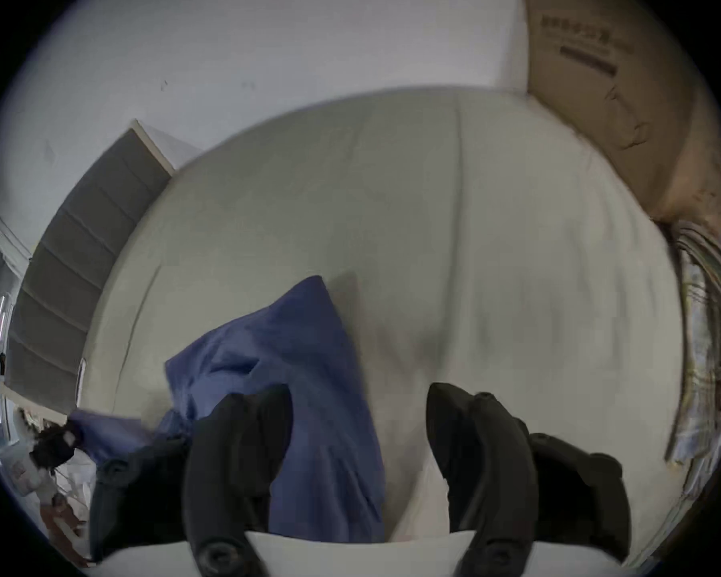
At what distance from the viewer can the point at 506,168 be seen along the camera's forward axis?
232mm

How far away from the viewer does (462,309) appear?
0.167 m

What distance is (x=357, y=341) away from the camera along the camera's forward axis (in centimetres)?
17.6

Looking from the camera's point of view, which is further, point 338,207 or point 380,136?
point 380,136

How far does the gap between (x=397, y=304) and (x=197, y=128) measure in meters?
1.097

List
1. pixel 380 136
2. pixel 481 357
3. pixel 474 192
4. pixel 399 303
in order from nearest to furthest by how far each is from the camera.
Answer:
pixel 481 357 → pixel 399 303 → pixel 474 192 → pixel 380 136

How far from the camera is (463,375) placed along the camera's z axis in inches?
5.67

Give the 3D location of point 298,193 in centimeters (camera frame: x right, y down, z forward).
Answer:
(-8.7, -13.3, 29.3)

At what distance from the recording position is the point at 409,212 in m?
0.227

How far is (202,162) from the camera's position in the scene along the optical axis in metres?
0.591

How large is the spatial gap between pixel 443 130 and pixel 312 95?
54.9 cm

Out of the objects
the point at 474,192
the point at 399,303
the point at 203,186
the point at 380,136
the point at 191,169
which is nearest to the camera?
the point at 399,303

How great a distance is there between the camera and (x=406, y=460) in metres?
0.125

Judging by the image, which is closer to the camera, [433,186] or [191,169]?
[433,186]

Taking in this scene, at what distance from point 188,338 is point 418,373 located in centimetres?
26.2

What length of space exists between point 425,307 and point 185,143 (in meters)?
1.202

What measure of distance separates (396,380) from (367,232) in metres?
0.144

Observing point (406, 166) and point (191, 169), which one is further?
point (191, 169)

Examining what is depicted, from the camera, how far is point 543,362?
13.0cm

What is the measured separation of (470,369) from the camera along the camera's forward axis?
145mm

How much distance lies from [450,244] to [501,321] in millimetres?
83

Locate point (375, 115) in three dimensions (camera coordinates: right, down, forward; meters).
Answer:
(0.033, -0.361, 0.385)

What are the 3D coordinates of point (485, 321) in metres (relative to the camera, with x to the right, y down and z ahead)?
(0.097, 0.025, 0.158)
